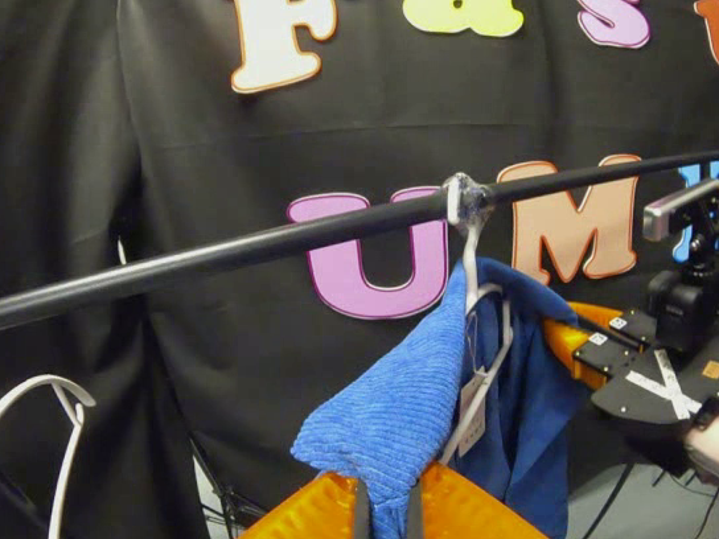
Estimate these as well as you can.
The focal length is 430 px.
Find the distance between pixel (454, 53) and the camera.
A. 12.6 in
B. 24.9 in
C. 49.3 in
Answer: B. 24.9 in
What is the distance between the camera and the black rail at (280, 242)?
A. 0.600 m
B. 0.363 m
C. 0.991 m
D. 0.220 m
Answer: D. 0.220 m
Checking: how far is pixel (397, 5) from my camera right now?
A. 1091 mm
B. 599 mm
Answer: B. 599 mm
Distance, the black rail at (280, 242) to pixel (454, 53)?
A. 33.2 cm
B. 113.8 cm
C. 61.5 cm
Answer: C. 61.5 cm
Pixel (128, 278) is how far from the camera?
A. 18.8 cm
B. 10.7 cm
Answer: A. 18.8 cm
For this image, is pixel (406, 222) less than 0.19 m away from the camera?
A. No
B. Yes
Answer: A. No
